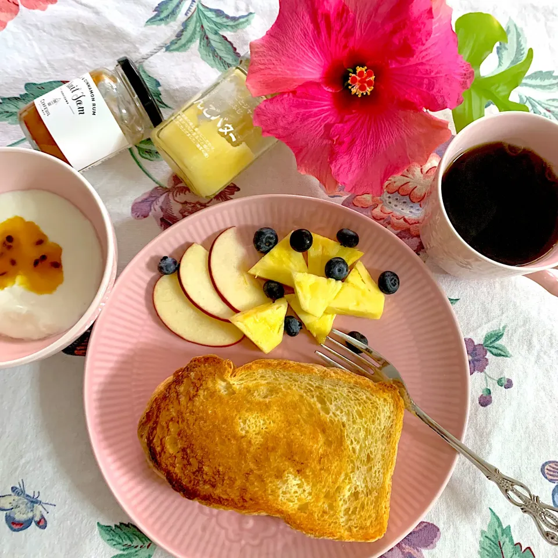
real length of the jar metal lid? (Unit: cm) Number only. 4.5
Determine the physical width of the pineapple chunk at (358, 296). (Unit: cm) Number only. 3.0
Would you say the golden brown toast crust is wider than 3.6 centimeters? Yes
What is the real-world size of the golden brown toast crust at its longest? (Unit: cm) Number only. 14.6
